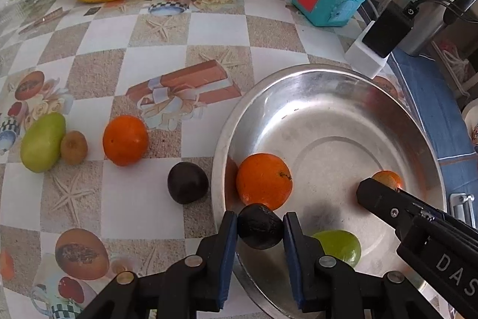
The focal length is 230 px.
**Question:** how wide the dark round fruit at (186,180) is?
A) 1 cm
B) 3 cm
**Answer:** B

